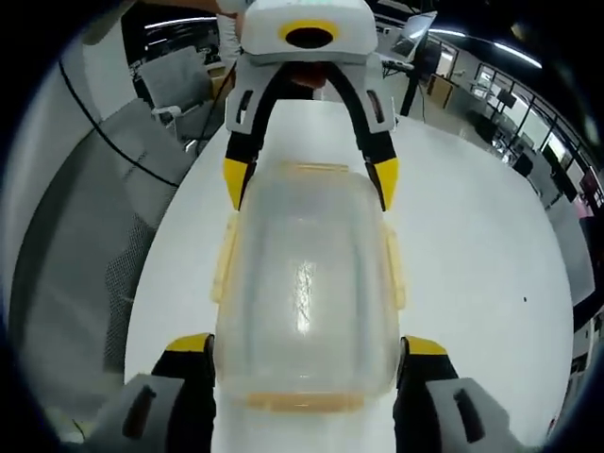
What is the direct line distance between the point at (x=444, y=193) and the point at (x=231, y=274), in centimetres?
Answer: 33.8 cm
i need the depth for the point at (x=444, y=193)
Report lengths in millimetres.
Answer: 268 mm
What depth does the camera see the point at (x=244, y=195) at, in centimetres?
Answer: 14.6 cm
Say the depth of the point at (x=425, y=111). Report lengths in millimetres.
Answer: 2451 mm
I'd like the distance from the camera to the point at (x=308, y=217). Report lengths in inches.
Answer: 4.9 in
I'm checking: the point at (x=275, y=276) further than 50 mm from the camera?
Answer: Yes
